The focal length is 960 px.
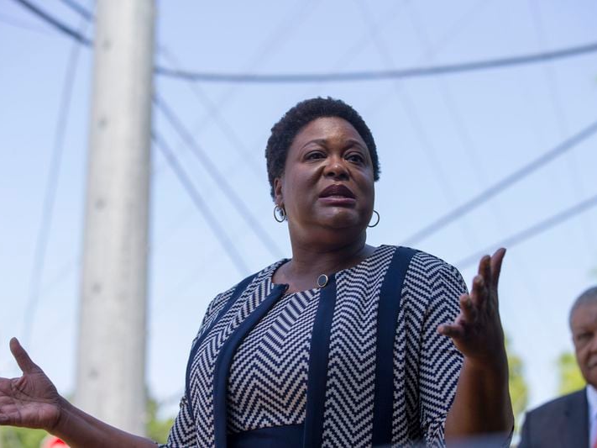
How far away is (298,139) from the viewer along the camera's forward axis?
2.75m

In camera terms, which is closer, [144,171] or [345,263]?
[345,263]

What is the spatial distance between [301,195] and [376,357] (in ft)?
1.95

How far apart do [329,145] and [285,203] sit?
0.23 m

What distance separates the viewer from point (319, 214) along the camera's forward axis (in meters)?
2.58

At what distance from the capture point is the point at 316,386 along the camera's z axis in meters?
2.18

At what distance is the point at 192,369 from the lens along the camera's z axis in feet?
8.44

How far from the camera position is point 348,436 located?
7.07 feet

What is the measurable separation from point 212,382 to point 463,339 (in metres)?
0.81

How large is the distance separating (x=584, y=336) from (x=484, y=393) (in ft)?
7.91

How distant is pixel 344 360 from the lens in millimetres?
2199

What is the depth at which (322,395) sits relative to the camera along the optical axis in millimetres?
2174

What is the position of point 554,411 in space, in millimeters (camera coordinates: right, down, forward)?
(1079, 789, 4054)

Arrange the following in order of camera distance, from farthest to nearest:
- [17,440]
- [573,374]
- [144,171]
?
[17,440], [573,374], [144,171]

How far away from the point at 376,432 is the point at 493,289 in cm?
48

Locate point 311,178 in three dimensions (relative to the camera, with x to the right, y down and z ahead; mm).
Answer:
(34, -123, 2615)

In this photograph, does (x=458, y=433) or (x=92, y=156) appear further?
(x=92, y=156)

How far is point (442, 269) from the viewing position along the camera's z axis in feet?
7.80

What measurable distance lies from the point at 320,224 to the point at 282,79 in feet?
18.5

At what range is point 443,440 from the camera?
6.74ft

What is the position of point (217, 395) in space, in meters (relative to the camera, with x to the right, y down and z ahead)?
(-0.20, 0.42, 2.37)

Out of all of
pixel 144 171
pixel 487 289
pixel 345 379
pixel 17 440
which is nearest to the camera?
pixel 487 289

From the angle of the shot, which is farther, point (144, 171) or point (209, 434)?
point (144, 171)
